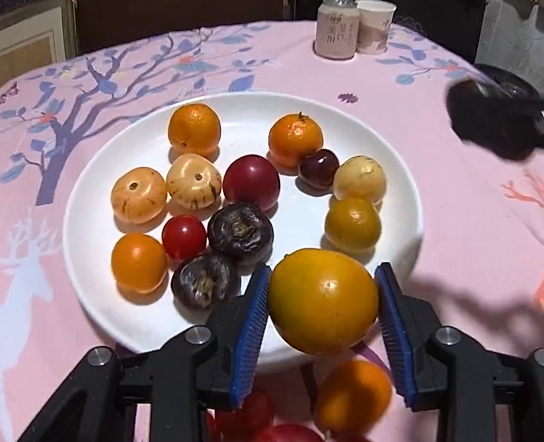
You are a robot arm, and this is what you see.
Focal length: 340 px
1. Estimate, in the real 3D scene, the distance from the spot at (85, 241) to the spot at (498, 236). Roughly is fine. Don't use digits.
Thirty-two centimetres.
2. What's the camera depth reading for the spot at (442, 132)? Roughly is fine. Don't use digits.
Thirty-three centimetres.
3. Report the point-to-point distance between the spot at (442, 132) and the spot at (543, 193). Roughly is fine. Don't use digits.
Thirteen centimetres.
